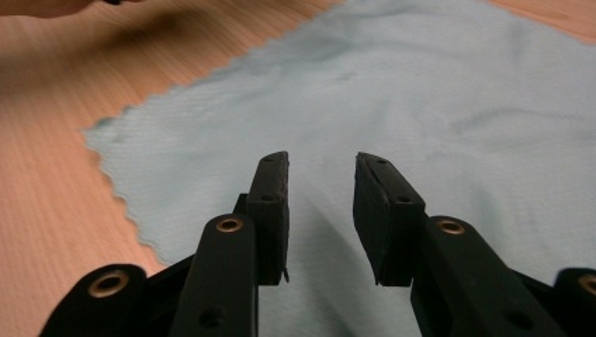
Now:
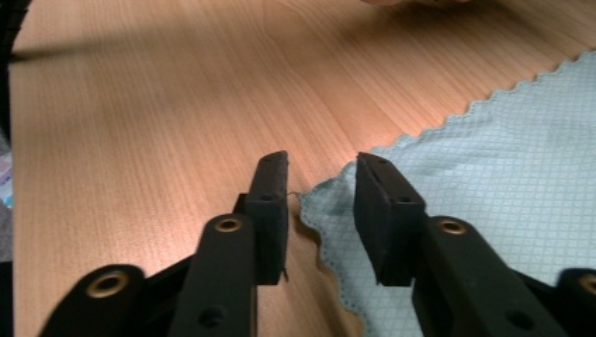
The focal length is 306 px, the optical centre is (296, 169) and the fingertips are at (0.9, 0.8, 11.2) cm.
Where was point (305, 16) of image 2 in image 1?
[126, 27]
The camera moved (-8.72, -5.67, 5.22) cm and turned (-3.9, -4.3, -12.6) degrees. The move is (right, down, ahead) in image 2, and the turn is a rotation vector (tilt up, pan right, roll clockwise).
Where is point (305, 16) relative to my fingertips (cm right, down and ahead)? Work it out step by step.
In image 1: (126, 27)
Lens distortion: small
With the camera's turn undone = (126, 27) rotated by (3.9, 4.3, 12.6) degrees = (186, -25)
Parallax in x = 186 − 305 = -119 px
Pixels from centre = 186 − 296 = -110 px
Depth = (focal length × move right − pixels from centre × move ahead) ÷ parallax = (306 × (-8.72) − (-110) × 5.22) ÷ (-119) = (-2668.32 − (-574.2)) ÷ (-119) = -2094.12 ÷ (-119) = 17.6 cm
Right of the camera = (x − centre x) × depth ÷ focal length = (305 − 296) × 17.6 ÷ 306 = 0.5 cm
Down from the camera = (y − centre y) × depth ÷ focal length = (16 − 169) × 17.6 ÷ 306 = -8.8 cm
From the fingertips = (right, down, depth) − fingertips = (0.5, -8.8, 17.6) − (0.9, 0.8, 11.2) = (-0.4, -9.6, 6.4) cm
Would the fingertips close on that exact spot? no
